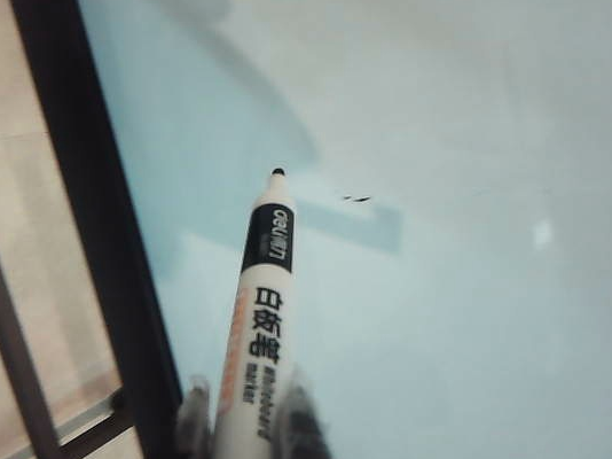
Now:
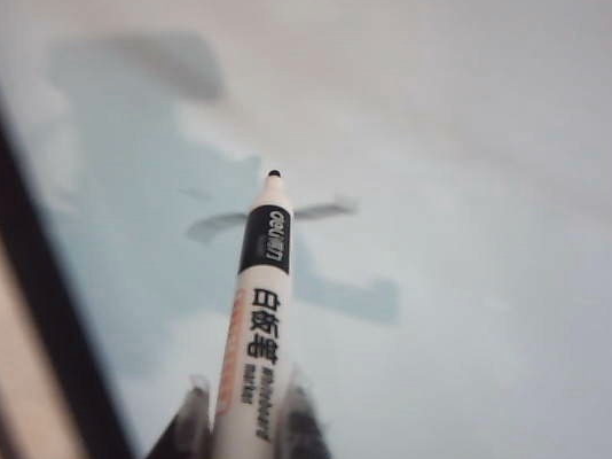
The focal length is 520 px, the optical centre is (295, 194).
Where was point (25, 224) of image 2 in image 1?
[109, 188]
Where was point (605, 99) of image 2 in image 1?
out of view
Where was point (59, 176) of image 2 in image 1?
[157, 142]
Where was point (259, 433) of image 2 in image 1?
on the gripper
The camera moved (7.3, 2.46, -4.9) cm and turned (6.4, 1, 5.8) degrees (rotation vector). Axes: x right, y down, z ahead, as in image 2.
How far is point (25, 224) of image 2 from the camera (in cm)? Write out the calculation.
In image 1: (109, 188)
Lens distortion: small
Without the rotation = (109, 188) rotated by (-6.4, -1, -5.8) degrees = (101, 266)
Parallax in x = 101 - 25 = 76 px
Pixels from centre = 101 - 295 = -194 px
Depth = (focal length · move right - pixels from centre · move ahead) / parallax = (520 · 7.3 - (-194) · (-4.9)) / 76 = (3796 - 950.6) / 76 = 2845.4 / 76 = 37.4 cm
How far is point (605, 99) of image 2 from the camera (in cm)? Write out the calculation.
In image 1: out of view, so can't triangulate
Depth by eye ≈ 46.7 cm
